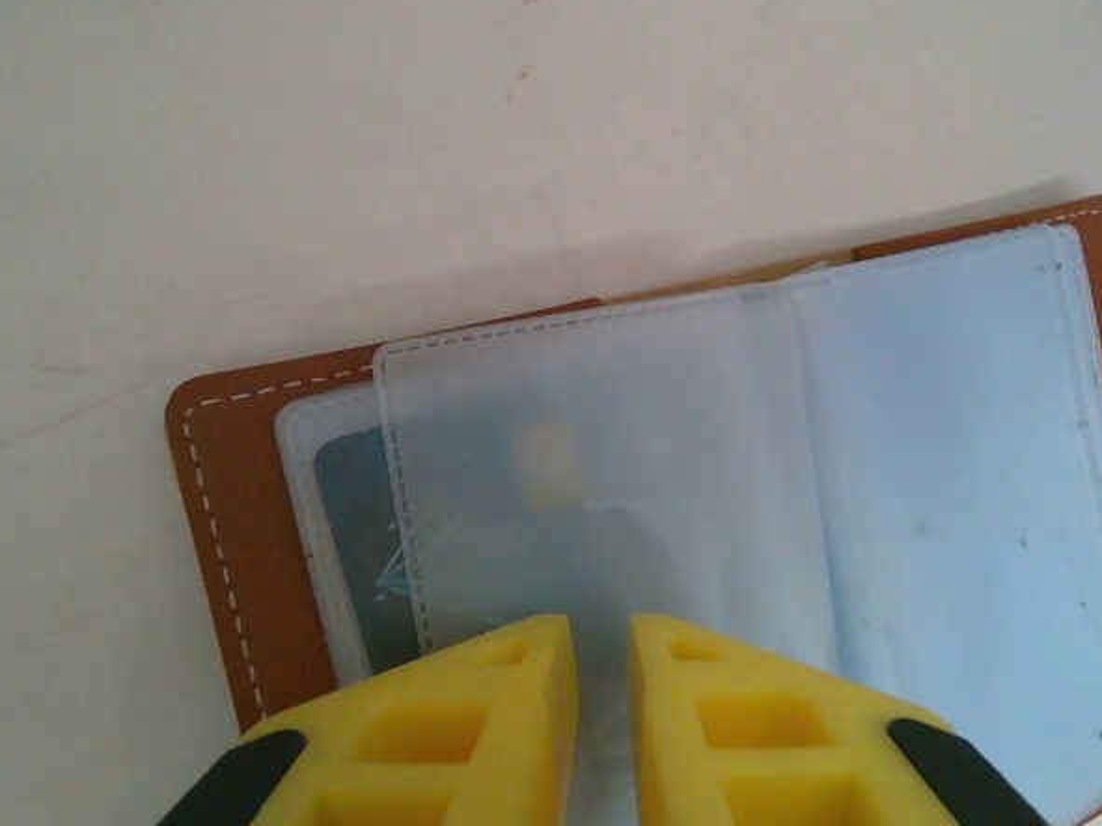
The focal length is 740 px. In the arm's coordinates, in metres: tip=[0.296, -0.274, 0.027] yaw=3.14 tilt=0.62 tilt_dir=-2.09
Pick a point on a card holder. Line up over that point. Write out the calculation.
Card holder: pixel (219, 528)
Where the gripper would land: (576, 635)
Error right in the picture ≈ -0.045 m
Error up in the picture ≈ 0.017 m
Picture right, in the arm's axes = (cos(yaw), sin(yaw)) = (cos(3.14), sin(3.14)) = (-1.000, 0.002)
Picture up, in the arm's axes = (-sin(yaw), cos(yaw)) = (-0.002, -1.000)
Move = error right · picture right + error up · picture up = -0.045 · (-1.000, 0.002) + 0.017 · (-0.002, -1.000) = (0.045, -0.017) m
Target = tip + move = (0.296, -0.274) + (0.045, -0.017) = (0.341, -0.291) m
Length of the move = √(0.045² + (-0.017)²) = 0.048 m
Lined up before moving (within 0.02 m)? 0.048 ≥ 0.02, so no
